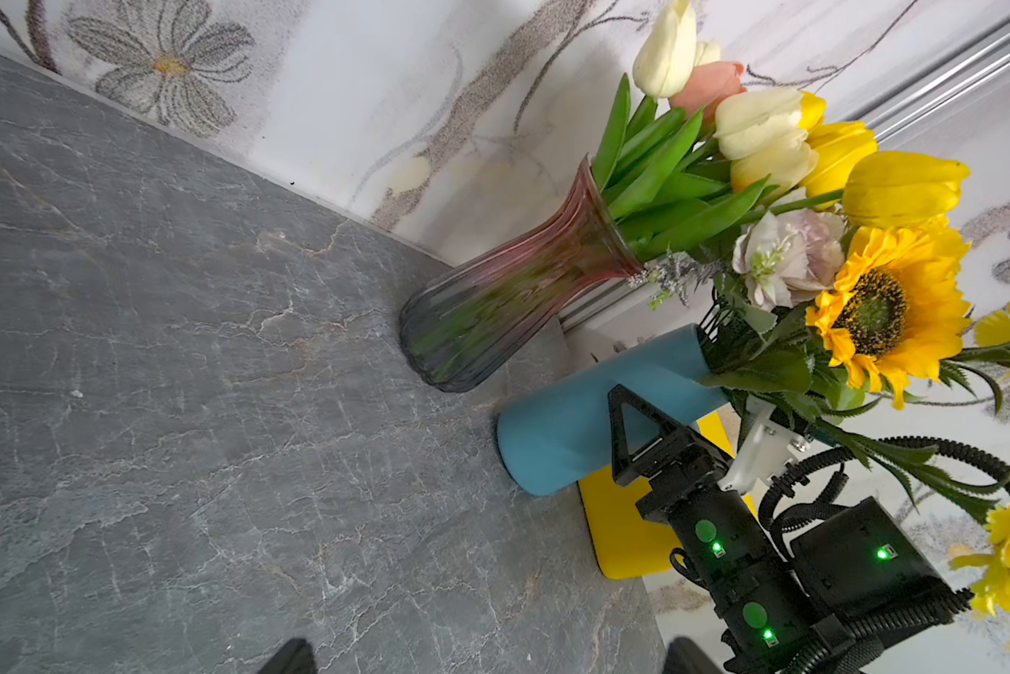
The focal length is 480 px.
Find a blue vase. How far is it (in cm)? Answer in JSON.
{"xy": [560, 426], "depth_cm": 45.1}
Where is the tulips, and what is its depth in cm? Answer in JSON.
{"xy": [754, 117], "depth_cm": 26.8}
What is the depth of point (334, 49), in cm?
35.5
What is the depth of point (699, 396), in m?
0.377
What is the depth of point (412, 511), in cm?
37.5
